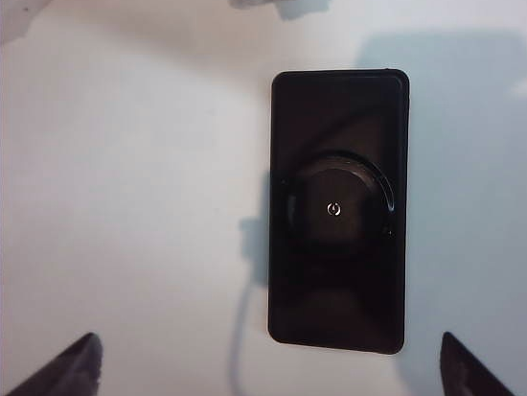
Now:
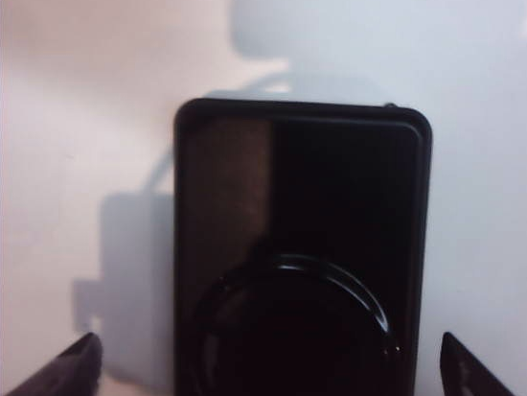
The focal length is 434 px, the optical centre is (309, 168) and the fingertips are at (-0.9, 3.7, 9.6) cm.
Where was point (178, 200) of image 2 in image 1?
[274, 123]
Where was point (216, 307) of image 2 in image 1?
[294, 180]
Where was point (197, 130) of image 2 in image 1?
[285, 87]
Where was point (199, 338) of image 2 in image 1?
[285, 198]
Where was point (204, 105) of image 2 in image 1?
[287, 75]
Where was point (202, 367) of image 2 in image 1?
[286, 215]
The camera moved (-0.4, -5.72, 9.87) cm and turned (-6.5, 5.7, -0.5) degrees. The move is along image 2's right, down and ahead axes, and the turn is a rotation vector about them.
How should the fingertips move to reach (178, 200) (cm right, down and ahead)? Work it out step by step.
Same point in image 1: (274, 123)
Lens distortion: small
With the camera's turn undone = (274, 123) rotated by (6.5, -5.7, 0.5) degrees = (230, 71)
Disparity in y = 71 - 200 = -129 px
Pixels from centre = 71 - 168 = -97 px
Depth = (focal length * move down - pixels from centre * move ahead) / disparity = (434 * (-5.72) - (-97) * 9.87) / (-129) = (-2482.48 - (-957.39)) / (-129) = -1525.09 / (-129) = 11.8 cm
Right of the camera = (x - centre x) * depth / focal length = (178 - 309) * 11.8 / 434 = -3.6 cm
Down from the camera = (y - centre y) * depth / focal length = (200 - 168) * 11.8 / 434 = 0.9 cm
Offset = (right, down, depth) - fingertips = (-3.6, 0.9, 11.8) - (-0.9, 3.7, 9.6) = (-2.7, -2.8, 2.2) cm
Between the fingers? no
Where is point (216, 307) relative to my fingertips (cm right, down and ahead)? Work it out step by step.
Same point in image 1: (294, 180)
Lens distortion: small
With the camera's turn undone = (294, 180) rotated by (6.5, -5.7, 0.5) degrees = (250, 130)
Disparity in y = 130 - 307 = -177 px
Pixels from centre = 130 - 168 = -38 px
Depth = (focal length * move down - pixels from centre * move ahead) / disparity = (434 * (-5.72) - (-38) * 9.87) / (-177) = (-2482.48 - (-375.06)) / (-177) = -2107.42 / (-177) = 11.9 cm
Right of the camera = (x - centre x) * depth / focal length = (216 - 309) * 11.9 / 434 = -2.6 cm
Down from the camera = (y - centre y) * depth / focal length = (307 - 168) * 11.9 / 434 = 3.8 cm
Offset = (right, down, depth) - fingertips = (-2.6, 3.8, 11.9) - (-0.9, 3.7, 9.6) = (-1.7, 0.1, 2.3) cm
Between the fingers? no
